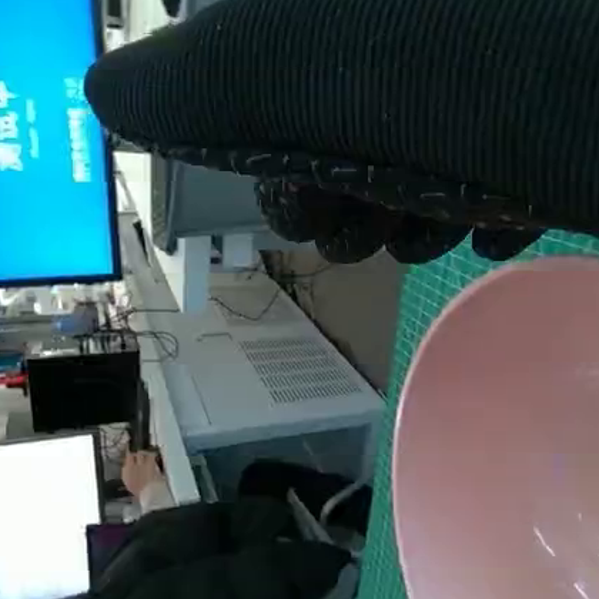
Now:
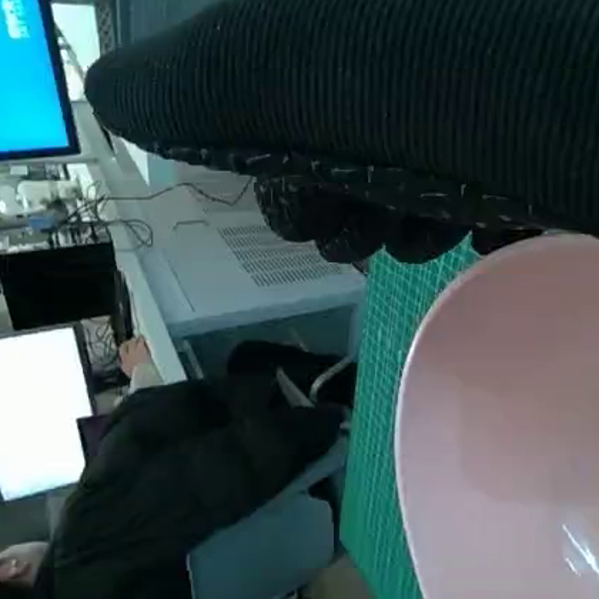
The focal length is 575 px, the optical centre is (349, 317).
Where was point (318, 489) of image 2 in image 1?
out of view
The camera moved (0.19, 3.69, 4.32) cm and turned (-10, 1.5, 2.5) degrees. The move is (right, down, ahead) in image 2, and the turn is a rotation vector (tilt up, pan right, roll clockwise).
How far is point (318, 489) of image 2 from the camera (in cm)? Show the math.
Same point in image 1: out of view, so can't triangulate
Depth ~ 100.3 cm
